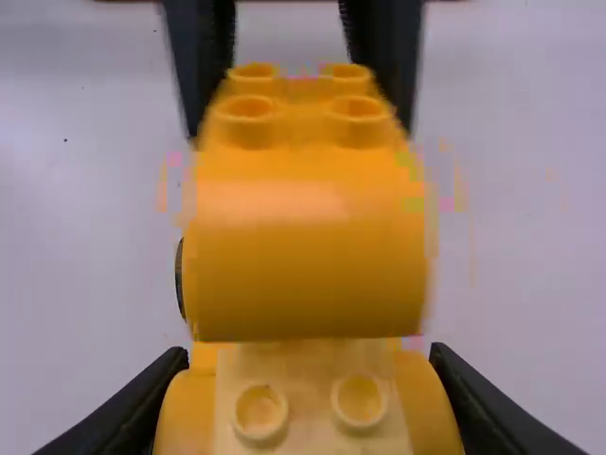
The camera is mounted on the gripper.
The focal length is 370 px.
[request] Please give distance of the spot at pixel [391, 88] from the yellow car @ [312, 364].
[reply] About 0.055 meters.
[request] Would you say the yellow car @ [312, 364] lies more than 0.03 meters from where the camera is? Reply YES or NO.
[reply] YES.
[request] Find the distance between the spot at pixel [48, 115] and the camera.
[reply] About 0.199 meters.
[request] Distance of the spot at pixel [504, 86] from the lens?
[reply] About 0.232 meters.
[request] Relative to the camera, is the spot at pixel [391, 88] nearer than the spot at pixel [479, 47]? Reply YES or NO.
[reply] YES.
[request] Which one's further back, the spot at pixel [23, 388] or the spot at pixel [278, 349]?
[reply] The spot at pixel [23, 388].
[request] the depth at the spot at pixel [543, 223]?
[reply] About 0.151 meters.
